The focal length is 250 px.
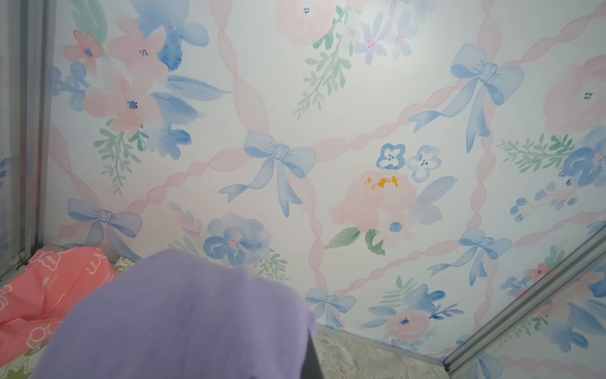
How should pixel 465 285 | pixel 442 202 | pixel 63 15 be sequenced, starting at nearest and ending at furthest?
pixel 63 15 < pixel 442 202 < pixel 465 285

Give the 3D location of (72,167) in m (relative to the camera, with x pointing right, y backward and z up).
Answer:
(-0.437, -0.432, 0.039)

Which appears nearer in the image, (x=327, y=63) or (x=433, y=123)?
(x=327, y=63)

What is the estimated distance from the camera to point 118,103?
0.398 m

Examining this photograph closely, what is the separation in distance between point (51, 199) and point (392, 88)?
68.5 centimetres

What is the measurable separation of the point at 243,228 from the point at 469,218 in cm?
52.9

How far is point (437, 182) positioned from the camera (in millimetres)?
558

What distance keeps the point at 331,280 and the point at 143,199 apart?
0.475 m

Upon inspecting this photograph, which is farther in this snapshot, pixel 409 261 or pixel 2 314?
pixel 409 261

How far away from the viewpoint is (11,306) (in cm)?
32.1

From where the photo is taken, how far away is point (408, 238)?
0.617 meters

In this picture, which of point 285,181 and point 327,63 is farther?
point 285,181

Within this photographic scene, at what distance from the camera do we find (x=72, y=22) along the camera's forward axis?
0.341 meters

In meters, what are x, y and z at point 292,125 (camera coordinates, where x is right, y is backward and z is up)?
(-0.023, -0.460, 0.112)

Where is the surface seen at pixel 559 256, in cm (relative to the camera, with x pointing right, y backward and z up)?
(66.6, -69.5, -16.2)

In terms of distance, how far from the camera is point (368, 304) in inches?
27.64

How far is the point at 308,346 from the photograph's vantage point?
7.8cm

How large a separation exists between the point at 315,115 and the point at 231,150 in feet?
0.562

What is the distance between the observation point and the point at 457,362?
0.827 metres

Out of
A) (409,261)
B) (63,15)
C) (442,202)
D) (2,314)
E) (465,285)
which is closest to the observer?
(2,314)

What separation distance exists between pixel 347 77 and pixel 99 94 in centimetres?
42.4

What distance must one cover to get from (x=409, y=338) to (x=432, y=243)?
342 mm

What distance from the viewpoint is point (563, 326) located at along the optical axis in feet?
2.219
